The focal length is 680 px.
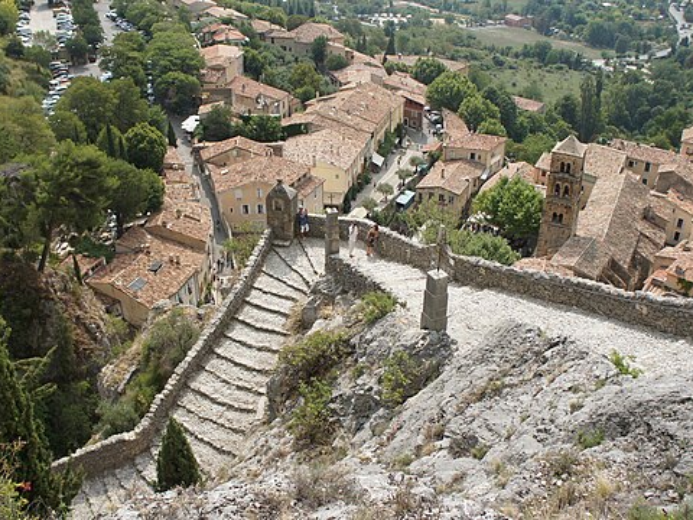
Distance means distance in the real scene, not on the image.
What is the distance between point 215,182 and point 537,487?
42018mm

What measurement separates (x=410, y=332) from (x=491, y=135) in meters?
60.4

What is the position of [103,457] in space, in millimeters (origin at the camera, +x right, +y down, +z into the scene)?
(-6508, 5276, 18408)

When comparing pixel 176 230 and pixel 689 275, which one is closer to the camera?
pixel 689 275

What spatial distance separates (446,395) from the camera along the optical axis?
12.5 m

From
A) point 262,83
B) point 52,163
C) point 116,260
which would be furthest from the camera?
point 262,83

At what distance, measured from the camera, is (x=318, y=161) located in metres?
54.6

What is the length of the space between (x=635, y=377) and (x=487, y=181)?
157 feet

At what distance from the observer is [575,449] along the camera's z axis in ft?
31.8

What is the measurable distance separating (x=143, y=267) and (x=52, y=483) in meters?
23.6

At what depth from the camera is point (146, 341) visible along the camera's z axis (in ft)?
71.6

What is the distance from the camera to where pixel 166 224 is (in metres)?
41.2

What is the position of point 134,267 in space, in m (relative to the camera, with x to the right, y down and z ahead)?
(-11.21, 0.42, 36.43)

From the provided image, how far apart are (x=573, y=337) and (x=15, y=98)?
48.7m

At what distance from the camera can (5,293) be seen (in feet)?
90.5

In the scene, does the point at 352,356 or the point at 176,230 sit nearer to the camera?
the point at 352,356

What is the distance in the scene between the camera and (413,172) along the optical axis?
6424cm

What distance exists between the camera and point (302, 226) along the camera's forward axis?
22681 millimetres

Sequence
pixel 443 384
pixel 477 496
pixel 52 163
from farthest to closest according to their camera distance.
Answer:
pixel 52 163 > pixel 443 384 > pixel 477 496

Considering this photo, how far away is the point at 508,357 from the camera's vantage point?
42.0 feet

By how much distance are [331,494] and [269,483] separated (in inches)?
40.3

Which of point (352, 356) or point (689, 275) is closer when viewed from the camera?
point (352, 356)

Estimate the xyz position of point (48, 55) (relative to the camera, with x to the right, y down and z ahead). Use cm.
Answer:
(-2988, -2050, 6910)
